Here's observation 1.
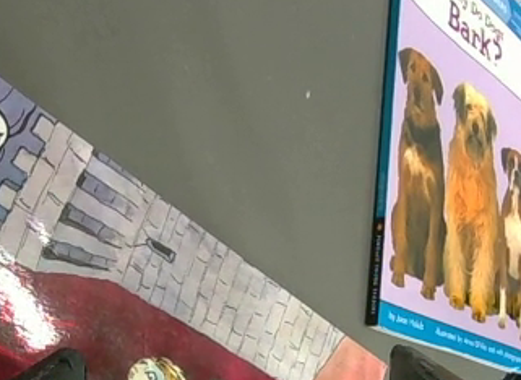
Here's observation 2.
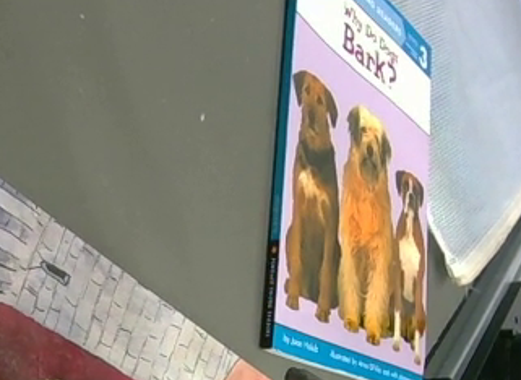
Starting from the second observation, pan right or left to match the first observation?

left

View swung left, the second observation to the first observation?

yes

